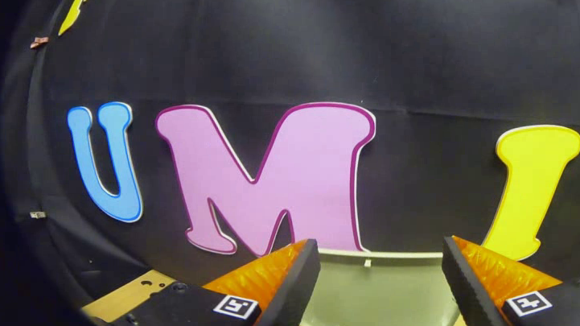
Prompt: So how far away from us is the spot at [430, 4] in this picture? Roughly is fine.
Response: 0.23 m, roughly.

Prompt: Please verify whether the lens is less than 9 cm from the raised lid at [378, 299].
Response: No

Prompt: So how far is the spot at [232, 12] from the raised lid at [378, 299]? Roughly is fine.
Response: Roughly 0.44 m in a straight line.

